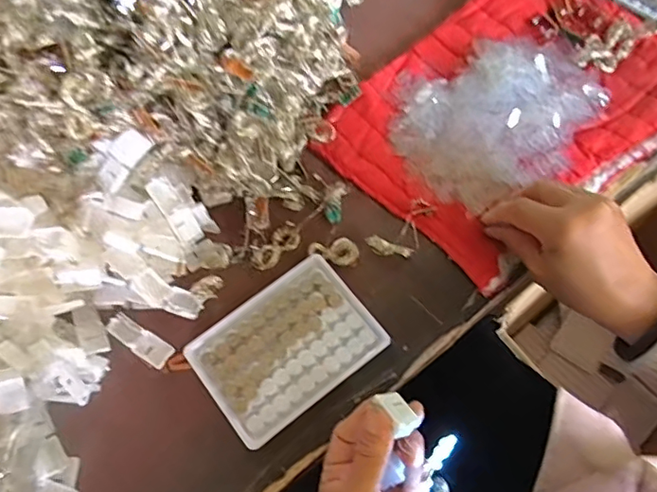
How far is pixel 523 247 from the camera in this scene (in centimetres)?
39.7

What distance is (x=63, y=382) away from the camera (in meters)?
0.39

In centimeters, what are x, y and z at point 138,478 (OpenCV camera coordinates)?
(-13.7, 16.9, 38.6)

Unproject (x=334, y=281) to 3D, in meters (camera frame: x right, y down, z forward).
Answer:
(0.005, 0.029, 0.426)

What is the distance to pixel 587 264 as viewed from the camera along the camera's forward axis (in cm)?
36.1

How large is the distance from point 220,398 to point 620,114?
41.4cm

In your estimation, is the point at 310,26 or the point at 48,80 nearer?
the point at 48,80

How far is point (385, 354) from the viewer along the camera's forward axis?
1.325 ft

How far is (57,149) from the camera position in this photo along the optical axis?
1.278 feet

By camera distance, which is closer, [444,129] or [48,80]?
[48,80]

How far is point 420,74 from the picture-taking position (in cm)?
50.8

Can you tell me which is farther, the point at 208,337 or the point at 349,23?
the point at 349,23

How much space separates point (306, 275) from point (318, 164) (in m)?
0.11

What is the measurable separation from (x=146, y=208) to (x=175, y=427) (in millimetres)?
169

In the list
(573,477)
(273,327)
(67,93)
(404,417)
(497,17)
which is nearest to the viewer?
(404,417)

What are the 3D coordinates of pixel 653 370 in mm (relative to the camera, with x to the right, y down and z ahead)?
(223, 86, 358)

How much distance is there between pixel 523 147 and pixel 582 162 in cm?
5.0

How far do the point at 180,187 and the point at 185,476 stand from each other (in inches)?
8.58

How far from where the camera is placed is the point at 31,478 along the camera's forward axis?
37.4cm

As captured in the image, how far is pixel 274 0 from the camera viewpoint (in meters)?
0.42

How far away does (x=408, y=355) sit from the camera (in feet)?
1.34

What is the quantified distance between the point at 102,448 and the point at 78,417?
0.03 meters

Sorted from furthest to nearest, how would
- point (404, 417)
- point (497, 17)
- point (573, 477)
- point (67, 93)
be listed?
point (497, 17)
point (573, 477)
point (67, 93)
point (404, 417)
